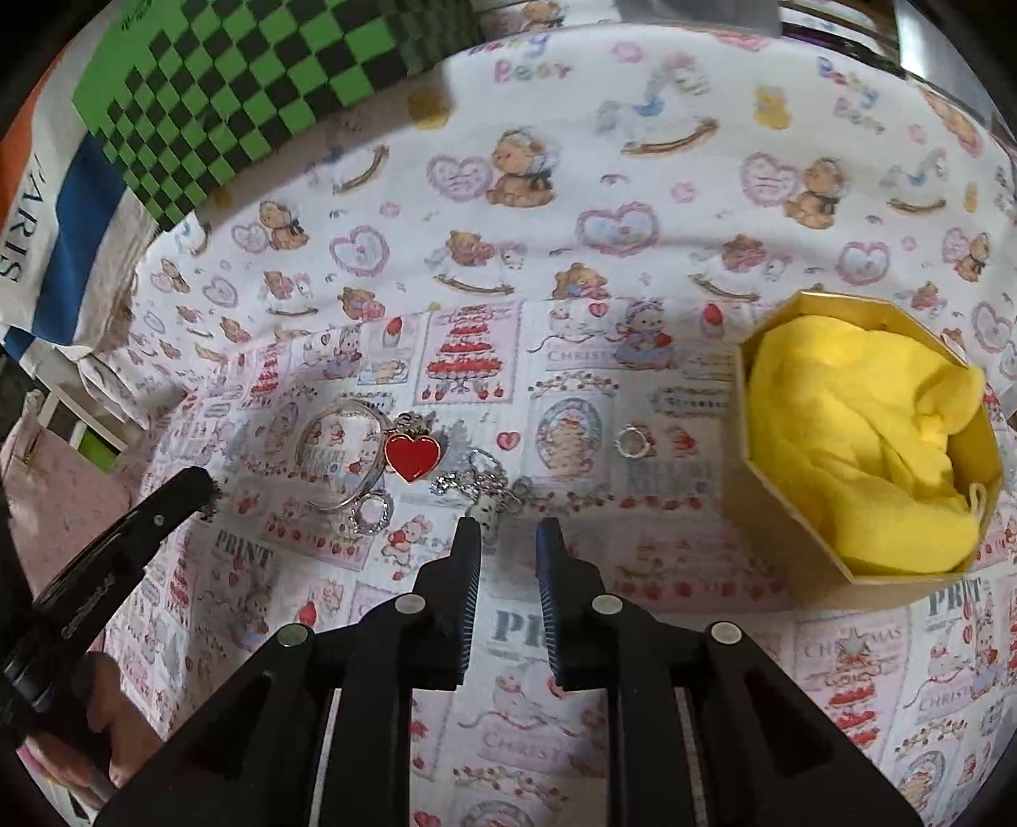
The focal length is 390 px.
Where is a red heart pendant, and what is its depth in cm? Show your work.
Pixel: (411, 457)
Opposite edges: (394, 469), (428, 435)
Size in pixels = √((428 − 394)² + (469 − 435)²) = 48 px
Real size ≈ 2.3 cm
Depth = focal length × real size ÷ size in pixels = 390 × 2.3 ÷ 48 = 18.7 cm
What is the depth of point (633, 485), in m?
0.145
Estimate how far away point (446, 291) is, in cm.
20.6
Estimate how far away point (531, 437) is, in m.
0.170
